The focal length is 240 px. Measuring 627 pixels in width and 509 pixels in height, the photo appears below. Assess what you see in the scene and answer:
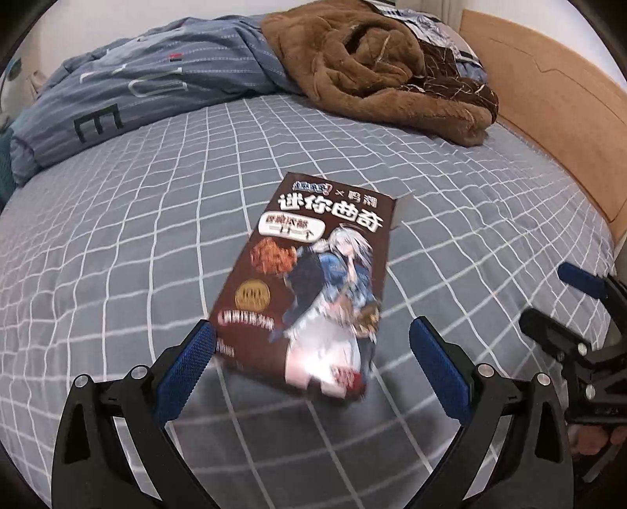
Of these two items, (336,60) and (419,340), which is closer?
(419,340)

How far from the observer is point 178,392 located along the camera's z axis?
0.226 ft

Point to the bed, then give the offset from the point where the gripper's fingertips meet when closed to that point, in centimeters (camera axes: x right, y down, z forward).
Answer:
(118, 243), offset (-20.7, -5.0, 6.7)

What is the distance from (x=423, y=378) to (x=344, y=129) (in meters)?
0.432

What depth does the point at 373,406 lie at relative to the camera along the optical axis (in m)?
0.130

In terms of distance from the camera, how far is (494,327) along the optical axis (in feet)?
0.539

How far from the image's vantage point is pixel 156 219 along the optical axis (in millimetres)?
224

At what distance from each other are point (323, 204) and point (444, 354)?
12.4 centimetres

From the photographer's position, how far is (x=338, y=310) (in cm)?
12.2

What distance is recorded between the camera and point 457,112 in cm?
37.1

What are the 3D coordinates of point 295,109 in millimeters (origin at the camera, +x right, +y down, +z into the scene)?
(-38, -345, 488)

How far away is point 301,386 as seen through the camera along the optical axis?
0.331ft

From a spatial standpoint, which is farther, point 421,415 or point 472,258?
point 472,258

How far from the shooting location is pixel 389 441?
11.2 cm

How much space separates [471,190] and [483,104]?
374 mm

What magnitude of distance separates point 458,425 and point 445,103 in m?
0.545

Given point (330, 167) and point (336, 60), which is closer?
point (330, 167)

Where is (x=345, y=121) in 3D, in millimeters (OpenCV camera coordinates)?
(71, -288, 451)
